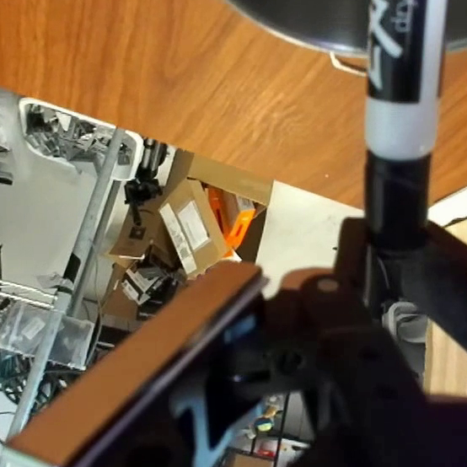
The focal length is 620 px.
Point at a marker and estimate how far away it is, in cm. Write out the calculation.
Pixel: (400, 191)
Edge pixels: (367, 62), (440, 68)
Apparent size = √((440 - 367)² + (68 - 62)²) = 73 px
Actual size ≈ 1.6 cm
Depth = focal length · actual size / apparent size = 620 · 1.6 / 73 = 13.6 cm
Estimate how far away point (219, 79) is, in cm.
32.9
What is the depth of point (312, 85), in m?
0.319
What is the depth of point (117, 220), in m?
2.169
